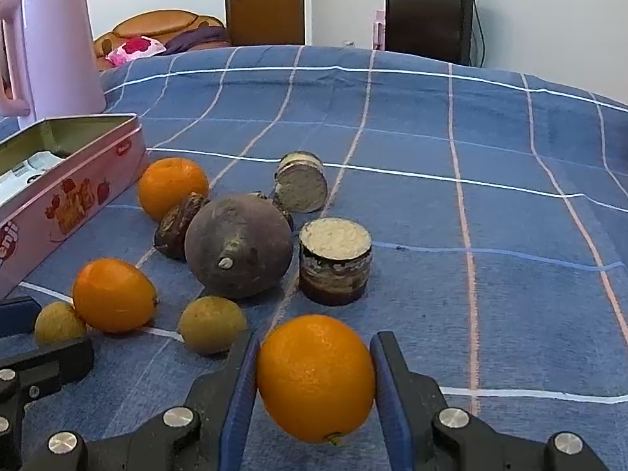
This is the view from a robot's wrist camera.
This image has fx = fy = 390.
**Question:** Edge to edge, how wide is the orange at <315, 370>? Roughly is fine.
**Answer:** 3 centimeters

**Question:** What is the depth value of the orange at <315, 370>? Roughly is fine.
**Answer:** 10 centimeters

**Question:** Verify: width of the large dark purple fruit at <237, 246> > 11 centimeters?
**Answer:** no

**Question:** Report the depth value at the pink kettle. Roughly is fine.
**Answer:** 36 centimeters

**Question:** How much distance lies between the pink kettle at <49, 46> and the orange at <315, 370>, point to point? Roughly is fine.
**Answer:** 50 centimeters

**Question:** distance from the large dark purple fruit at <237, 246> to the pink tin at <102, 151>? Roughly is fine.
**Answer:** 17 centimeters

